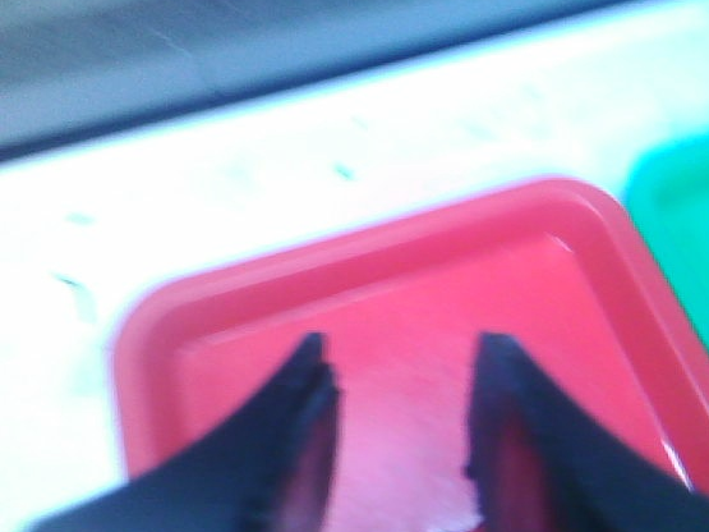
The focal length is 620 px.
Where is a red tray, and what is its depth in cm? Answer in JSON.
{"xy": [543, 262], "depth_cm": 33.9}
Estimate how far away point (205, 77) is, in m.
0.35
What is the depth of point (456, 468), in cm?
28.9
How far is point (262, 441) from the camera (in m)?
0.08
